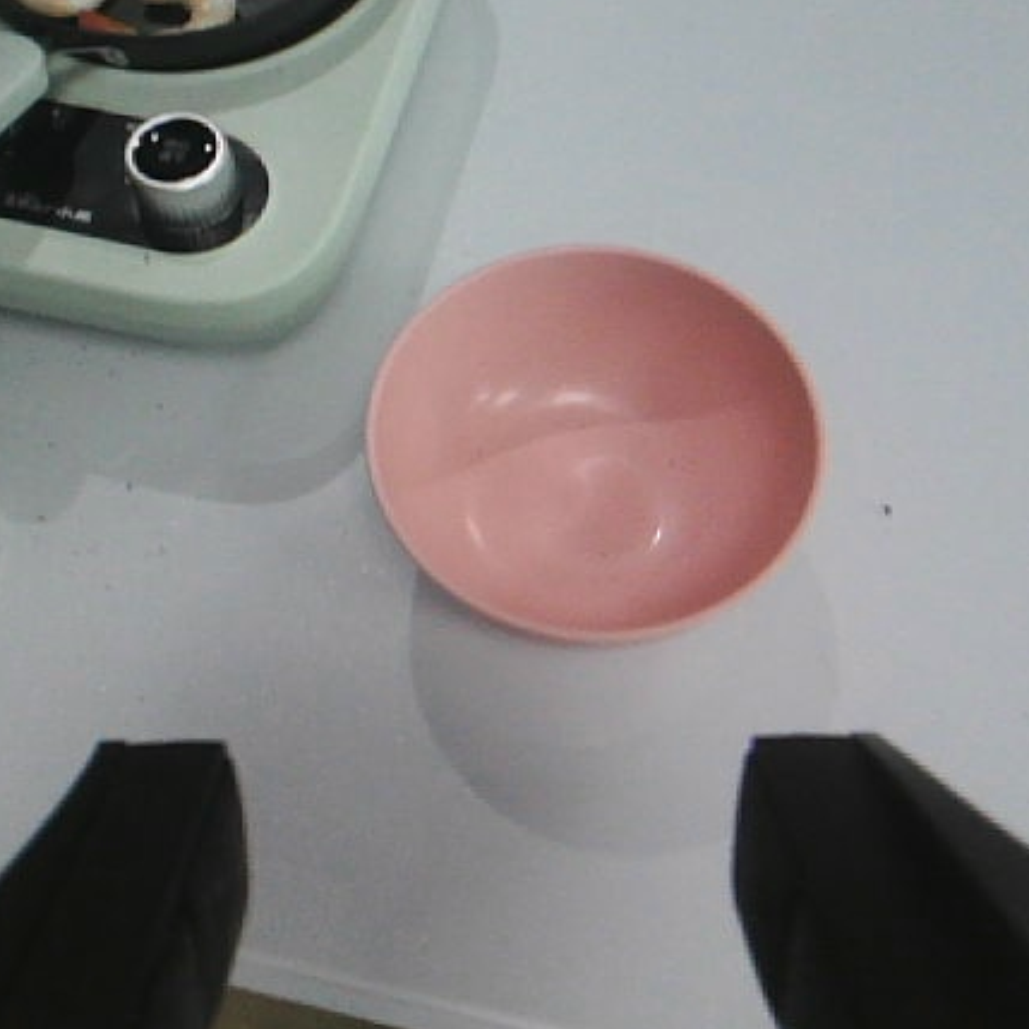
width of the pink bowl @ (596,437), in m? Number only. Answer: 0.128
